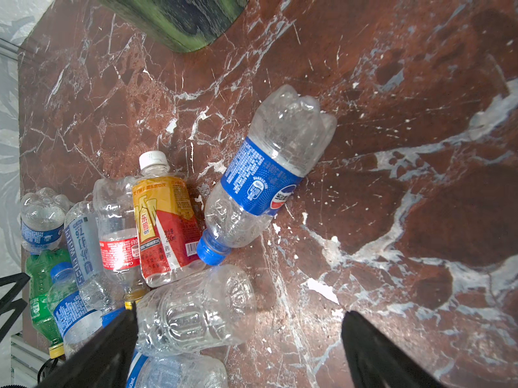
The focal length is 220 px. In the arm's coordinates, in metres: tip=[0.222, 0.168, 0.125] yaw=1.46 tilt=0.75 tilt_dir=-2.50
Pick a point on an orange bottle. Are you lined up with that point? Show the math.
Orange bottle: at (165, 221)
Spot straight below the gripper: (305, 262)
Gap right in the image ≈ -0.119 m
Gap up in the image ≈ 0.033 m
Image right, in the arm's axes = (cos(yaw), sin(yaw)) = (cos(1.46), sin(1.46)) = (0.111, 0.994)
Image up, in the arm's axes = (-sin(yaw), cos(yaw)) = (-0.994, 0.111)
Move = gap right × image right + gap up × image up = -0.119 × (0.111, 0.994) + 0.033 × (-0.994, 0.111) = (-0.046, -0.115) m
New position = tip + move = (0.222, 0.168) + (-0.046, -0.115) = (0.176, 0.053) m
Length of the move = √((-0.046)² + (-0.115)²) = 0.124 m
Lined up (within 0.02 m)? 0.124 ≥ 0.02, so no
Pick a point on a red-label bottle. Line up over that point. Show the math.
Red-label bottle: at (117, 242)
Spot straight below the gripper: (305, 262)
Gap right in the image ≈ -0.194 m
Gap up in the image ≈ 0.010 m
Image right, in the arm's axes = (cos(yaw), sin(yaw)) = (cos(1.46), sin(1.46)) = (0.111, 0.994)
Image up, in the arm's axes = (-sin(yaw), cos(yaw)) = (-0.994, 0.111)
Move = gap right × image right + gap up × image up = -0.194 × (0.111, 0.994) + 0.010 × (-0.994, 0.111) = (-0.031, -0.192) m
New position = tip + move = (0.222, 0.168) + (-0.031, -0.192) = (0.191, -0.024) m
Length of the move = √((-0.031)² + (-0.192)²) = 0.194 m
Lined up to begin with (within 0.02 m)? 0.194 ≥ 0.02, so no
